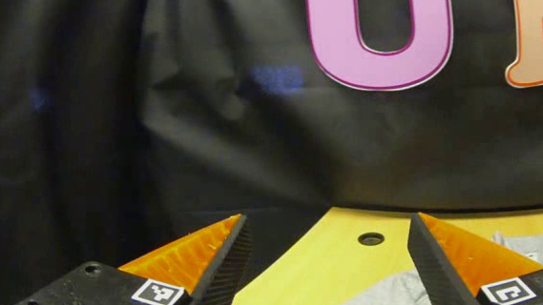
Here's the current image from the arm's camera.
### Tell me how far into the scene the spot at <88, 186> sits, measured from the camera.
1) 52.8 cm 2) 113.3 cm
1

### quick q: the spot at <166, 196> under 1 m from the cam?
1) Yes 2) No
1

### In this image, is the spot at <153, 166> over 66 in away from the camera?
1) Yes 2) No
2

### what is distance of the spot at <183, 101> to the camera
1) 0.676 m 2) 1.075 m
1

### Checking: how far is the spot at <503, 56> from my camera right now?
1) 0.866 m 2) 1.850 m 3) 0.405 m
3

